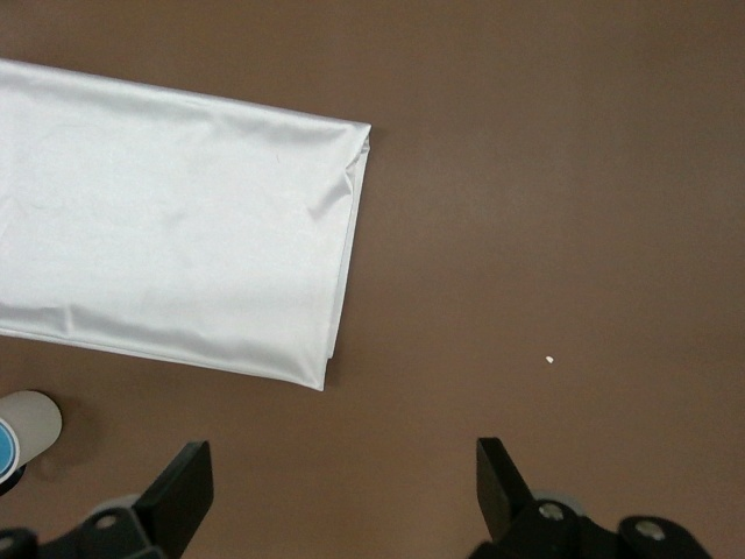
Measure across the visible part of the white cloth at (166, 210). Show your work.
True size: about 34.7 cm
Edges: (141, 356), (187, 92)
Apparent size = sqrt((187 - 141)^2 + (356 - 92)^2) = 268 px
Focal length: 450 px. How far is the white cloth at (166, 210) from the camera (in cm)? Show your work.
Depth = focal length * true size / apparent size = 450 * 34.7 / 268 = 58.3 cm
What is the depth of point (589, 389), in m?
0.611
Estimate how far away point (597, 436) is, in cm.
61.6
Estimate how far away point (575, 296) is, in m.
0.600
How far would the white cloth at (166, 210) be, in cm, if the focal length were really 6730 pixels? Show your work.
Depth = focal length * true size / apparent size = 6730 * 34.7 / 268 = 871.4 cm
